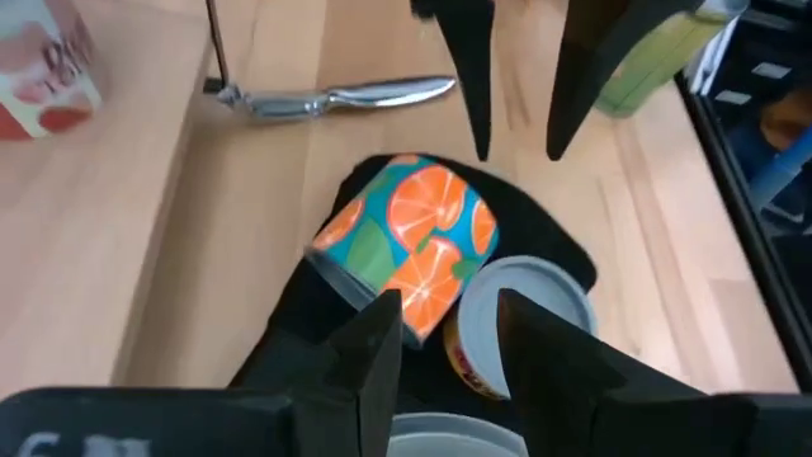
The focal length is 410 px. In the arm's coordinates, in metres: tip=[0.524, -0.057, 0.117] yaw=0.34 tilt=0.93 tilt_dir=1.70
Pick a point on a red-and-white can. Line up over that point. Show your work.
Red-and-white can: at (48, 69)
Where the gripper would land: (370, 386)
Offset right in the picture: about -0.139 m
Offset up in the picture: about 0.088 m
Picture right, in the arm's axes = (cos(yaw), sin(yaw)) = (cos(0.34), sin(0.34)) = (0.943, 0.333)
Picture up, in the arm's axes = (-sin(yaw), cos(yaw)) = (-0.333, 0.943)
Move = offset right * picture right + offset up * picture up = -0.139 * (0.943, 0.333) + 0.088 * (-0.333, 0.943) = (-0.160, 0.037) m
New position = tip + move = (0.524, -0.057) + (-0.160, 0.037) = (0.364, -0.020) m
Length of the move = sqrt((-0.160)^2 + 0.037^2) = 0.164 m
Lined up already (within 0.02 m)? 0.164 >= 0.02, so no
